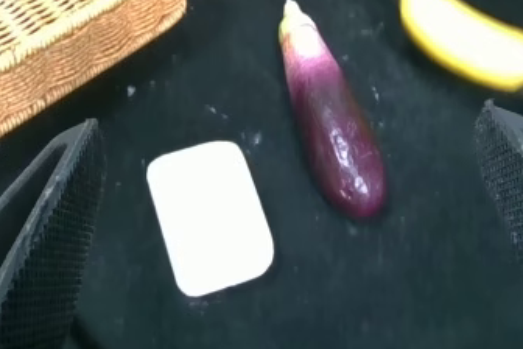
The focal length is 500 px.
Prompt: Grasp planning: width of the purple eggplant, in inches? Format: JSON
Response: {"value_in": 1.5}

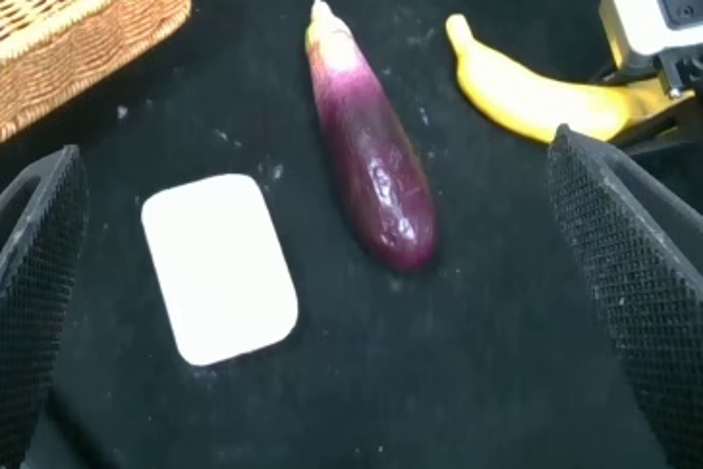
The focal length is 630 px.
Prompt: Grasp planning: width of the eggplant, in inches? Format: JSON
Response: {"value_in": 1.6}

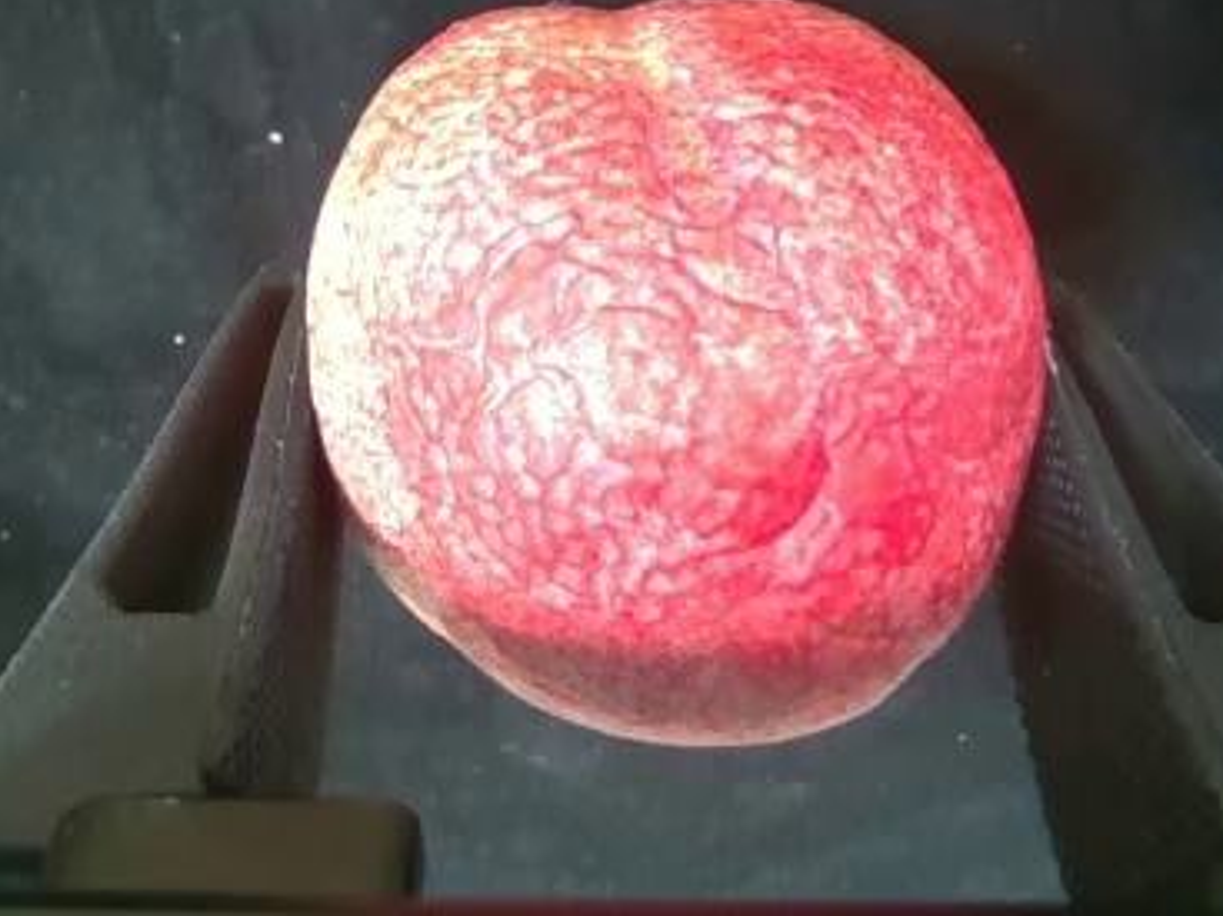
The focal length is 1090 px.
Prompt: Grasp planning: width of the fruit, in inches? Format: JSON
Response: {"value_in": 2.7}

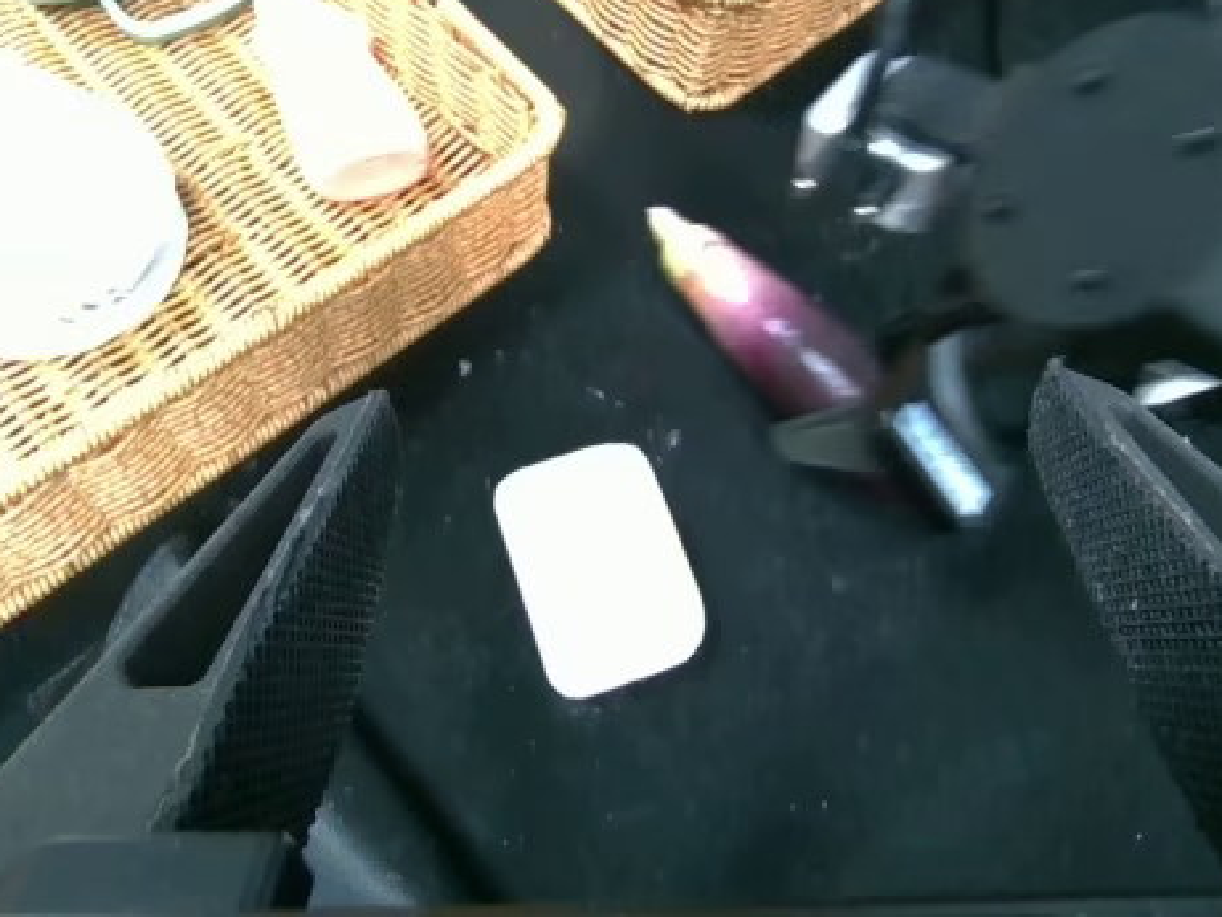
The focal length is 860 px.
Prompt: Grasp planning: width of the white soap, in inches? Format: JSON
Response: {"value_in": 2.3}

